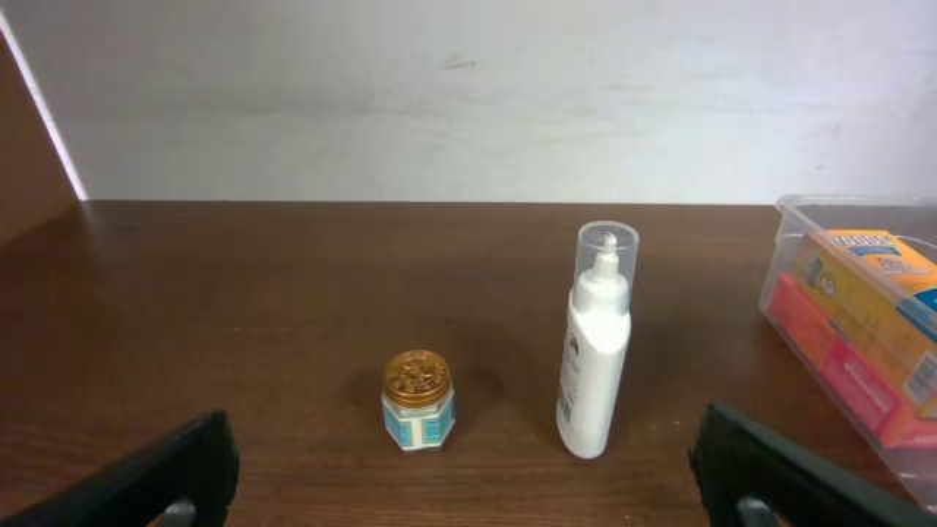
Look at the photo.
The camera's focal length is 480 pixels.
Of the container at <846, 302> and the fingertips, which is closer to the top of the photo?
the container at <846, 302>
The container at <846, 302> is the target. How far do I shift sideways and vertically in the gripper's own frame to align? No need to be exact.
right by 25 centimetres / down by 9 centimetres
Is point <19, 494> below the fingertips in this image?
yes
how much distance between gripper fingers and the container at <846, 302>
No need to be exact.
33 centimetres
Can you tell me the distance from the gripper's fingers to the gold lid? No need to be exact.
18 centimetres
